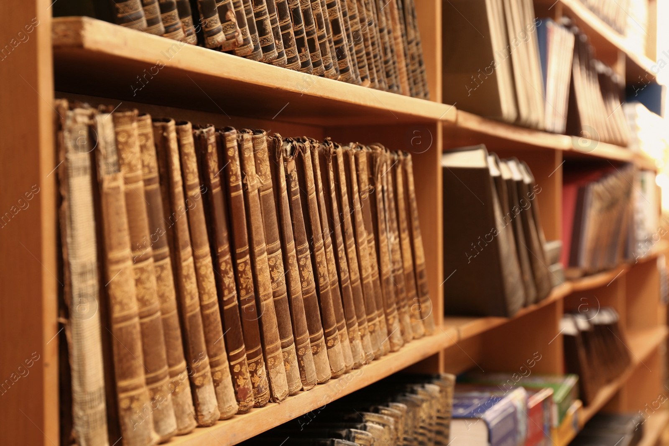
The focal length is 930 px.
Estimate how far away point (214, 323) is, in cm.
81.7
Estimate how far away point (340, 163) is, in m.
0.998
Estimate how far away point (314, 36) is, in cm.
97.9
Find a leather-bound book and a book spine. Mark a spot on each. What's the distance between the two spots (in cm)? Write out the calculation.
Leather-bound book: at (144, 273), depth ≈ 75.6 cm
Book spine: at (164, 280), depth ≈ 77.5 cm
Gap in the image plane ≈ 1.5 cm
Depth gap = 77.5 − 75.6 = 1.9 cm
Total distance = √(gap in the image plane² + depth gap²) = √(1.5² + 1.9²) = 2.4 cm
